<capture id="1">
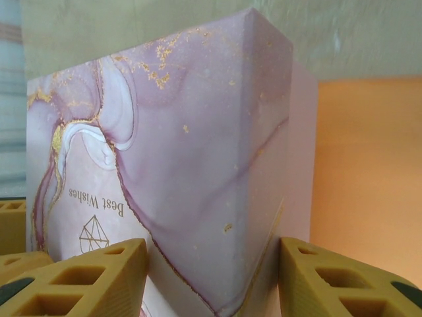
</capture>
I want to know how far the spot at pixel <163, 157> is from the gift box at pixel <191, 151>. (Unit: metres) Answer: 0.012 m
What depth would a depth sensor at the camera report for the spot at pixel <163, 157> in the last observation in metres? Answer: 0.083 m
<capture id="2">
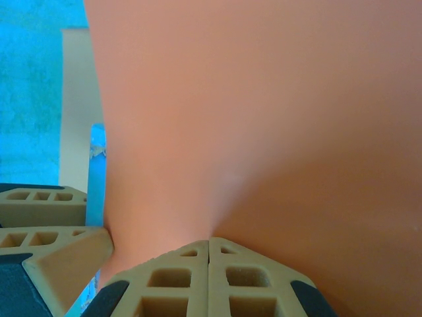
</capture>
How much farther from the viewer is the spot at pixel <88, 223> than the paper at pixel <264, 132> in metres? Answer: 0.069 m
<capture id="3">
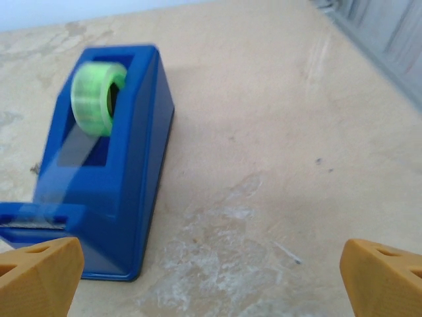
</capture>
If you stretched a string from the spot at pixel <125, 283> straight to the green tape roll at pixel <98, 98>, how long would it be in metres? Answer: 0.110 m
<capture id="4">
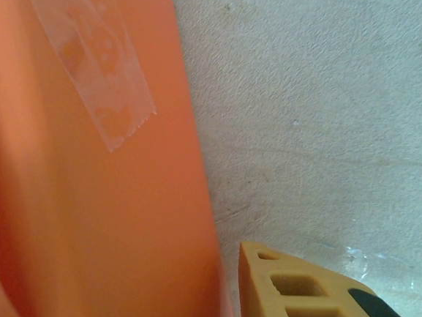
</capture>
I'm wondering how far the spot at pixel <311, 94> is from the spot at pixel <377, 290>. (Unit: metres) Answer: 0.071 m
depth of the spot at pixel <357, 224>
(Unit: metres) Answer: 0.097 m
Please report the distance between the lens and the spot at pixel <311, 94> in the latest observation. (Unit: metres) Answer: 0.093 m
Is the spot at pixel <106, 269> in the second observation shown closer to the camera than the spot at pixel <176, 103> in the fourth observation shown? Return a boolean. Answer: false
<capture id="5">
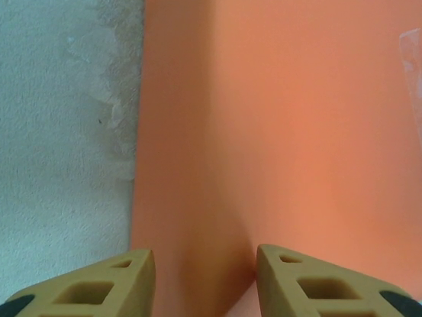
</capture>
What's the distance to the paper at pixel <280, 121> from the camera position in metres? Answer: 0.108 m
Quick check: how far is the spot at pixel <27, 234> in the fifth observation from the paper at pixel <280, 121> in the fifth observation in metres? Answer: 0.113 m
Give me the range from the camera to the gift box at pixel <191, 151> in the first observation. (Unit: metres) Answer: 0.076 m
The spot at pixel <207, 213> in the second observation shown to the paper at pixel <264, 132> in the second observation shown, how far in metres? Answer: 0.036 m
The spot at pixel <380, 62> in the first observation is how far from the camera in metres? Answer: 0.136 m
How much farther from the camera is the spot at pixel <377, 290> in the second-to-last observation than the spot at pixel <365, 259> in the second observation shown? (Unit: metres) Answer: 0.037 m
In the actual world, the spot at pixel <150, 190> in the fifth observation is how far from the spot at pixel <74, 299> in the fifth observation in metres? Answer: 0.048 m
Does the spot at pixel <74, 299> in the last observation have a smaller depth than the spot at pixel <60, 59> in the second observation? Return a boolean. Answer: true
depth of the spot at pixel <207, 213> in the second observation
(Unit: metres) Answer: 0.092 m
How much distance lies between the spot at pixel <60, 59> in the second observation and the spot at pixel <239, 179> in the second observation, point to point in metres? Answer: 0.330 m
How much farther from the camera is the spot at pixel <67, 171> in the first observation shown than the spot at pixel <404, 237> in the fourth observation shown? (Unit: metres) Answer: 0.030 m
